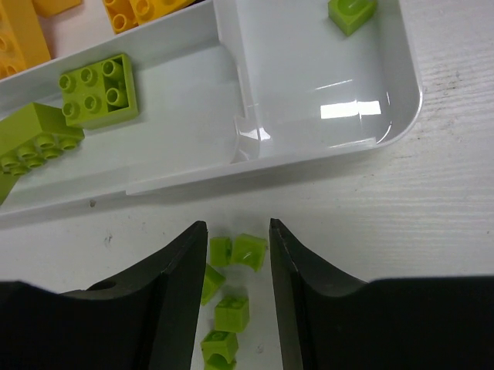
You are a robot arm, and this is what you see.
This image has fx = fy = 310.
In a left-right mirrored copy of the photo, which side of the yellow brick at (23,44) is the green brick at (98,90) on, left or right? left
To move the yellow brick at (23,44) to the centre of the picture, should it be slid left or right? right
The green brick at (98,90) would fall on which page of a book spread, right or left, if the image is printed mirrored? right
